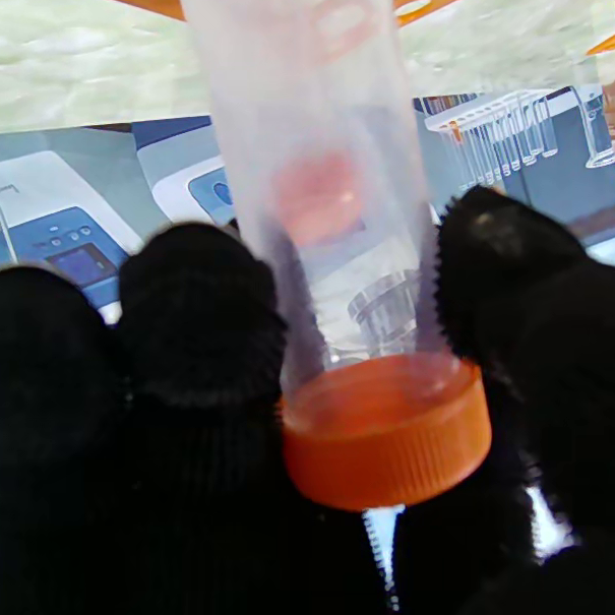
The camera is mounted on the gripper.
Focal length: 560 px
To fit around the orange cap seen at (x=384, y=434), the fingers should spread 0.025 metres.
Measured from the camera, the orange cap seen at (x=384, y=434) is 0.092 metres away.
